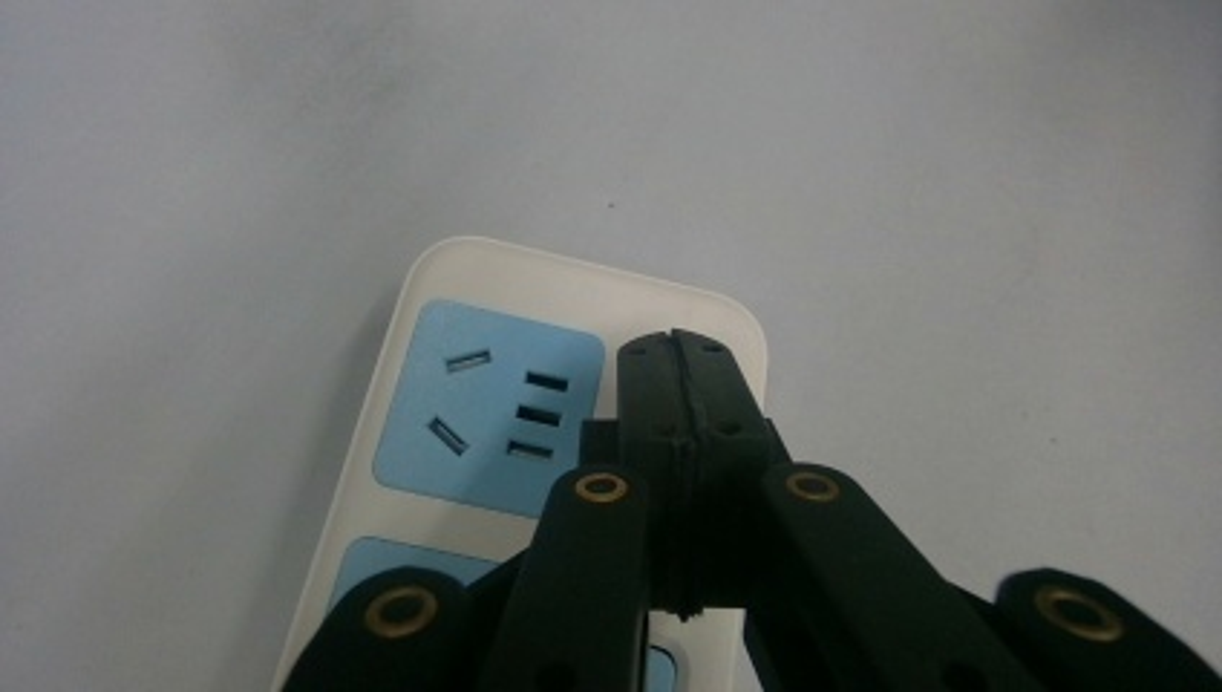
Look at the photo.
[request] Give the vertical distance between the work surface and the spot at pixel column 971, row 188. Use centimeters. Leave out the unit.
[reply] 0.0
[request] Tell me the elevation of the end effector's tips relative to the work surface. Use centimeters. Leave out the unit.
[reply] 3.2
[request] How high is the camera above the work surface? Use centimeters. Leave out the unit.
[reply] 13.8
